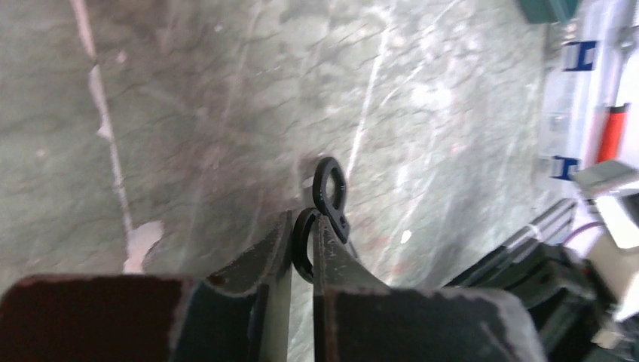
distance camera the spot at pixel (243, 93)
Answer:
136 mm
In terms of distance to the camera, which is greater: the spot at pixel (224, 130) or the spot at pixel (349, 274)?
Answer:
the spot at pixel (224, 130)
From where this photo was taken, how far away is the spot at pixel (335, 125)?
Answer:
173 mm
I need to know which is nearer the camera, the spot at pixel (330, 253) or the spot at pixel (374, 163).
Answer:
the spot at pixel (330, 253)
Tell me the distance from the viewpoint to the spot at pixel (28, 179).
Answer:
99 mm
